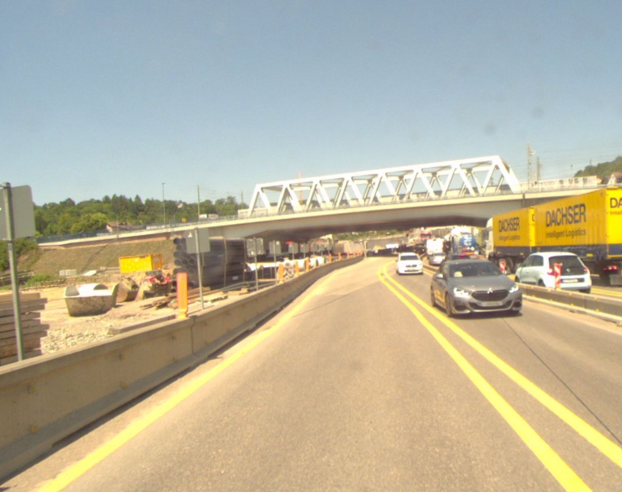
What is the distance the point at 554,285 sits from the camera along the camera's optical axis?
14.5 meters

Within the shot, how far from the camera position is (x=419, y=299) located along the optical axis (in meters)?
18.1

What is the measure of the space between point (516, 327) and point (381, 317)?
14.1ft

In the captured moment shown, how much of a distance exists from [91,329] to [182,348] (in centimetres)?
1202

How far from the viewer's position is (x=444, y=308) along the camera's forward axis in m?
12.6

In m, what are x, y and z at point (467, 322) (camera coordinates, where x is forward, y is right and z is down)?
(11.49, 3.94, 1.88)

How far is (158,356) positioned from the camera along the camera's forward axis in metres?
7.00

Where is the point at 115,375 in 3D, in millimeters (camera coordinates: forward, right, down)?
(5908, -2148, 1482)

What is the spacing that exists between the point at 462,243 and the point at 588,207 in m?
31.8

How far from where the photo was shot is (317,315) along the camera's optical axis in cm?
1535

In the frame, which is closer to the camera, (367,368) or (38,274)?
(367,368)

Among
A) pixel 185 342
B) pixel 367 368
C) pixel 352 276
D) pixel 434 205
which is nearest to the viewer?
pixel 367 368

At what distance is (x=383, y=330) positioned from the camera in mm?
11322

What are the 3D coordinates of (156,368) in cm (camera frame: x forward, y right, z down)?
(694, -200, 167)

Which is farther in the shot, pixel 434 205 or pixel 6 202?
pixel 434 205

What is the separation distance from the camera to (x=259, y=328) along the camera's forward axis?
13.1 metres

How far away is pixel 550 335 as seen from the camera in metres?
8.89

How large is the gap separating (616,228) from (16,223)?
1820 cm

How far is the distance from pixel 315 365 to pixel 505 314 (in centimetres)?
652

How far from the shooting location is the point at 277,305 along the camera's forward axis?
15939mm

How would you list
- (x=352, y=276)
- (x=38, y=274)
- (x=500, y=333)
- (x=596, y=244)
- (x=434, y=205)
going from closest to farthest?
(x=500, y=333), (x=596, y=244), (x=352, y=276), (x=434, y=205), (x=38, y=274)

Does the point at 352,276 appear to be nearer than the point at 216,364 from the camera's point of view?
No

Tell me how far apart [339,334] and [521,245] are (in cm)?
2022
